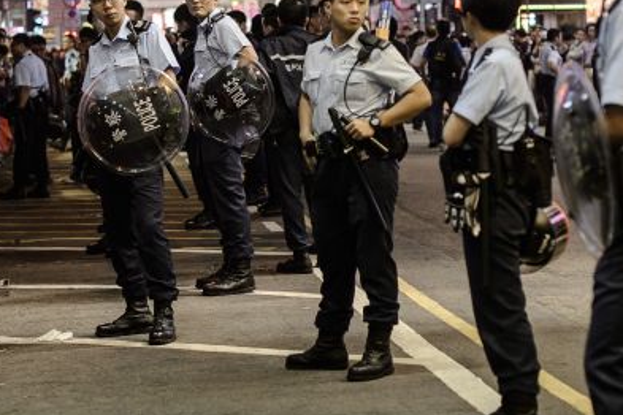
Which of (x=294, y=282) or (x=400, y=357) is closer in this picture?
(x=400, y=357)

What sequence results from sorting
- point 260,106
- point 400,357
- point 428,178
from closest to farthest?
point 400,357
point 260,106
point 428,178

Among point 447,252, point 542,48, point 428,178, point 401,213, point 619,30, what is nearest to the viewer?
point 619,30

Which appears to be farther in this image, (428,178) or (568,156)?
(428,178)

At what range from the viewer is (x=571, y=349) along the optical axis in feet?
29.4

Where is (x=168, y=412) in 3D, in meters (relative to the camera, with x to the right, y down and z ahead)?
(-0.68, 0.98, 7.55)

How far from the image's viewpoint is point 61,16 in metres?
61.7

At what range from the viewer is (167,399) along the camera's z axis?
7.85m

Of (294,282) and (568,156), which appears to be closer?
(568,156)

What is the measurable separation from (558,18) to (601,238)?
4181 cm

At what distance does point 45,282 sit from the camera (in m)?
12.3

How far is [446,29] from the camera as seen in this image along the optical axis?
85.1ft

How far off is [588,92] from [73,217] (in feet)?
41.6

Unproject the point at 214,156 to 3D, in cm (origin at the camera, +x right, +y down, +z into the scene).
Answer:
(-69, -37, 1135)

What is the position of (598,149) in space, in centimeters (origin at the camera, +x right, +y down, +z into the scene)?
(91, -18, 509)

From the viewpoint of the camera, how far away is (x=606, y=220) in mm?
5152

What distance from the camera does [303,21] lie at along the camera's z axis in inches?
533

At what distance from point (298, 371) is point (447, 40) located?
692 inches

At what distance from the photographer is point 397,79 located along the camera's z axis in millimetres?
8242

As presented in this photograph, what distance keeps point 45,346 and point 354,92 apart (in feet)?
8.56

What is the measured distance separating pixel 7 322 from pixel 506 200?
15.5 ft

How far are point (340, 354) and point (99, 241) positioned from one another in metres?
6.28

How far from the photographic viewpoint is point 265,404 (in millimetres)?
7675
